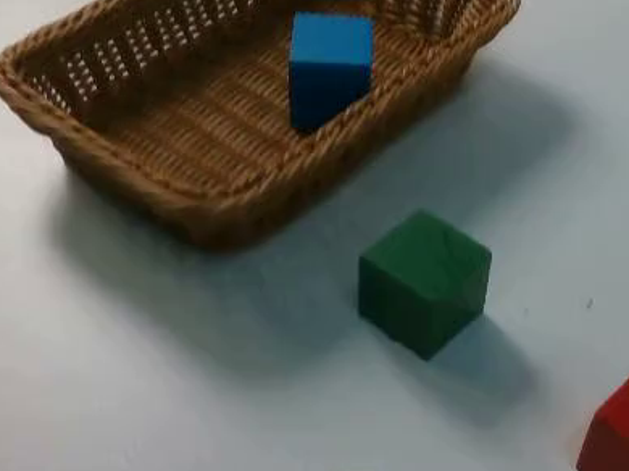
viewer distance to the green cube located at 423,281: 49 cm.
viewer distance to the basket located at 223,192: 50 cm.
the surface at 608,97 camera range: 67 cm.
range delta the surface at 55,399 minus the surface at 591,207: -9 cm.
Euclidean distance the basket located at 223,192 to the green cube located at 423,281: 11 cm.
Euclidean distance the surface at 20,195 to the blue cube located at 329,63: 20 cm.
